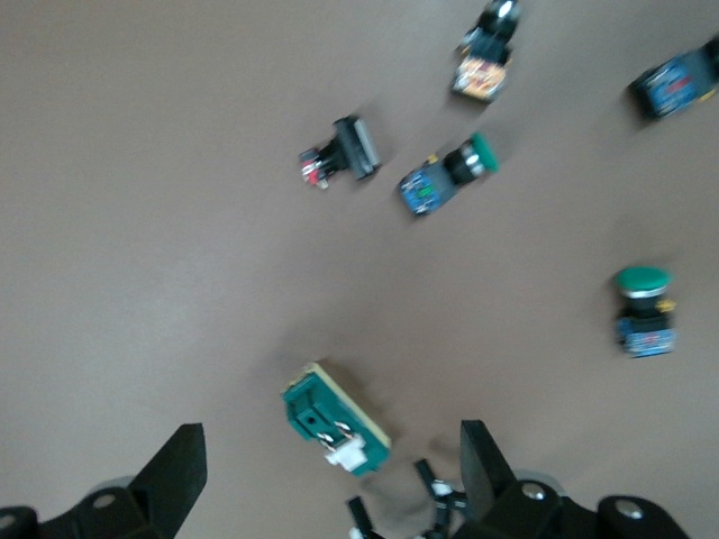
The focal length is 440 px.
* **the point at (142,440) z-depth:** 19.2 in
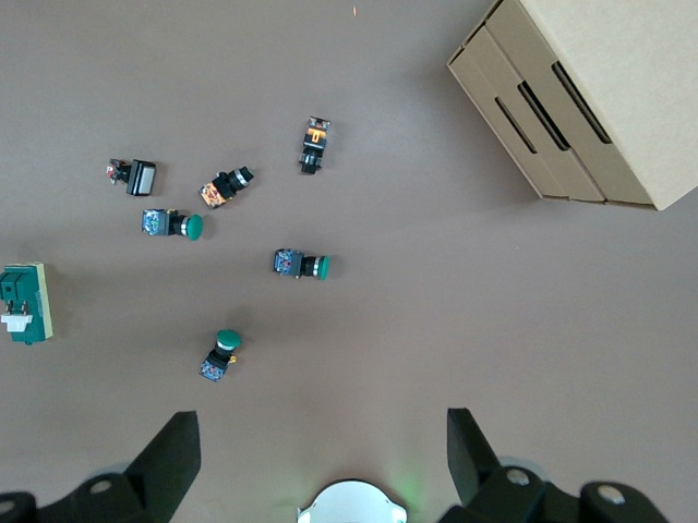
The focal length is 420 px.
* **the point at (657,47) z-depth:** 14.0 in
